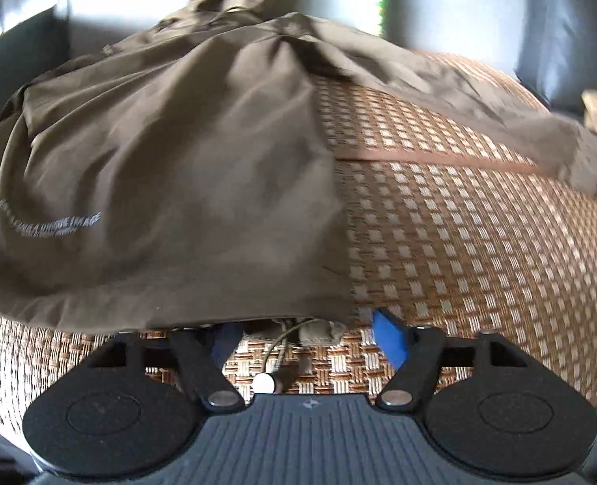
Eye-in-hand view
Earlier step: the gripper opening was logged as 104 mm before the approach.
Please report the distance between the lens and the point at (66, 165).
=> 19.9 cm.
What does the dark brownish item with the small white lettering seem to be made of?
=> Thin woven fabric
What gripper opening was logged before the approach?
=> The gripper opening was logged as 104 mm.
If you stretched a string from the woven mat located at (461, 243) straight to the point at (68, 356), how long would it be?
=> 29.3 cm.
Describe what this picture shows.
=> A brownish garment with small white lettering lies spread over a tan woven surface, with a dark two-fingered gripper at the bottom of the view.
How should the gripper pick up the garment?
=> Pinch a fold or edge of the cloth gently and lift it slowly so it doesn't snag on the woven surface.
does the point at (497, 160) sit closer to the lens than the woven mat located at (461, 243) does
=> No.
